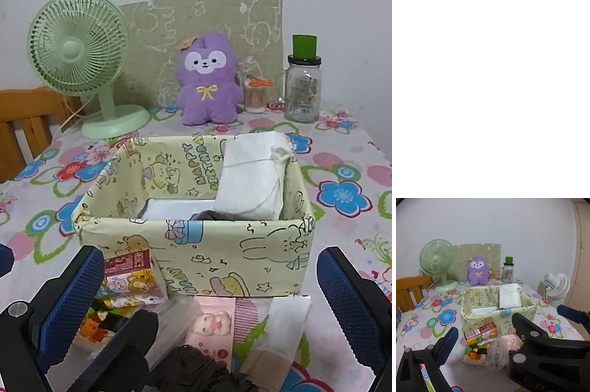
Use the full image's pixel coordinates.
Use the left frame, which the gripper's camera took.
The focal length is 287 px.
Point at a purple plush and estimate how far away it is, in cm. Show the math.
Location: (208, 80)
Edges: (178, 81), (236, 76)
Span in the image = sqrt((236 - 178)**2 + (81 - 76)**2) = 58 px
True span ~ 13.0 cm
Depth = focal length * true span / span in the image = 287 * 13.0 / 58 = 64.3 cm
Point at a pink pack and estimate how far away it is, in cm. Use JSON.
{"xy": [213, 324], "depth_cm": 22.7}
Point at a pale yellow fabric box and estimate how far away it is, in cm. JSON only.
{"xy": [235, 257], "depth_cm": 22.2}
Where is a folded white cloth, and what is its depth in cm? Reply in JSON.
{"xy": [251, 180], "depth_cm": 28.1}
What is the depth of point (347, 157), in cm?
46.5
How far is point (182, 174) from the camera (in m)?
0.36
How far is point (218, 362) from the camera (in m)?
0.19
